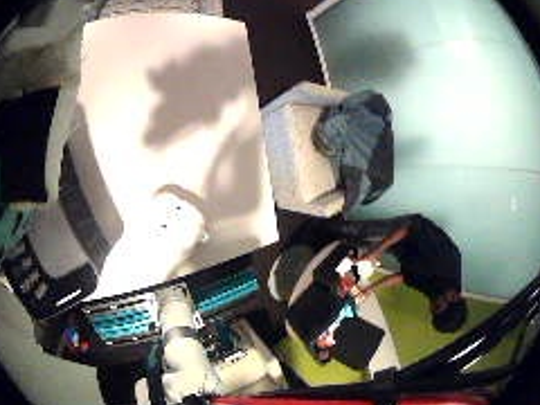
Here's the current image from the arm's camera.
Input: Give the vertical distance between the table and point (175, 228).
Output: 87 mm
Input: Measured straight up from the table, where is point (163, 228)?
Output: 84 mm
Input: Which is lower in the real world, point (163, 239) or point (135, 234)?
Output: Point (135, 234)
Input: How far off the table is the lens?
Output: 440 mm
